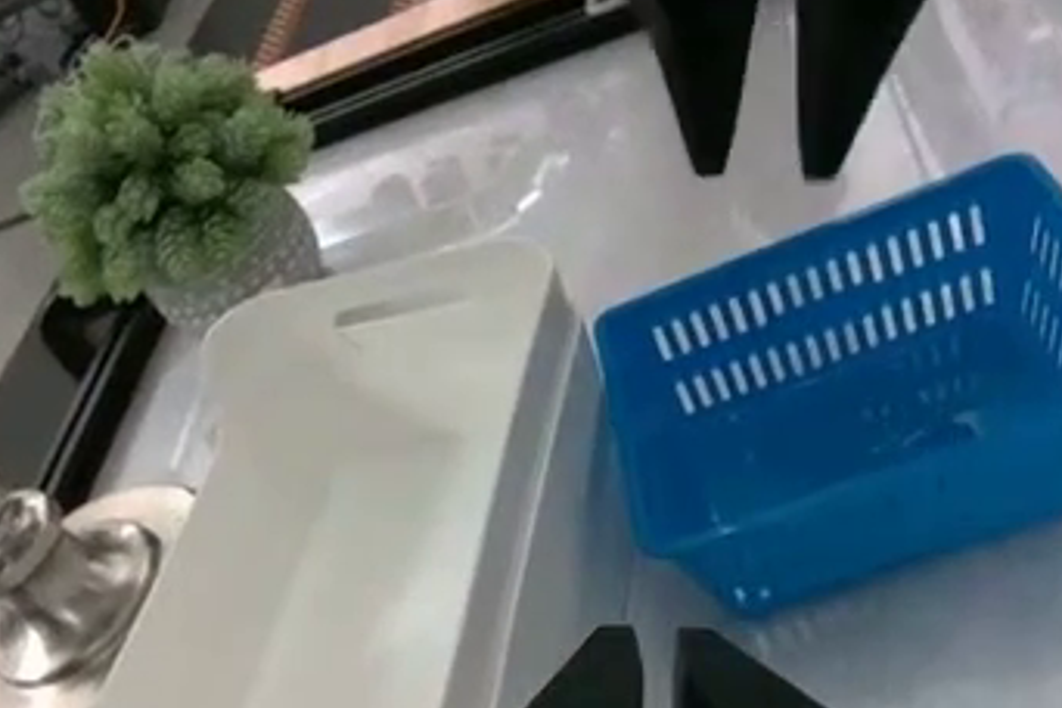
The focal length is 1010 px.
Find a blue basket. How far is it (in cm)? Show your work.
Position in the image: (889, 389)
Opposite edges: (835, 224), (959, 546)
Span in the image = √((959 - 835)² + (546 - 224)²) = 345 px
Physical span ≈ 11.3 cm
Depth = focal length · physical span / span in the image = 1010 · 11.3 / 345 = 33.1 cm
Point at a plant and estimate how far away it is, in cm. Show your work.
Position in the image: (172, 147)
Opposite edges: (38, 158), (270, 202)
Span in the image = √((270 - 38)² + (202 - 158)²) = 236 px
Physical span ≈ 11.1 cm
Depth = focal length · physical span / span in the image = 1010 · 11.1 / 236 = 47.5 cm
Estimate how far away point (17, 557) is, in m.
0.360
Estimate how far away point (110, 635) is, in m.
0.380
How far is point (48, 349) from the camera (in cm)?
61.5
